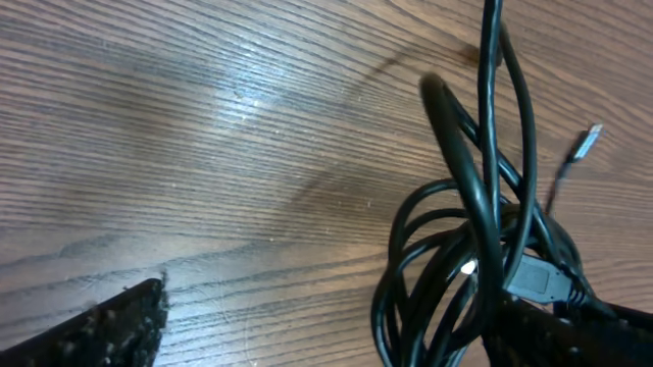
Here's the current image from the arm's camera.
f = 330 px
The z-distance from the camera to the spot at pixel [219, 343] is 8 inches.
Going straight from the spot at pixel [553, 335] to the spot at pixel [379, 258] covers 7 inches.
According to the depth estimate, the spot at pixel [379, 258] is 9 inches from the camera.
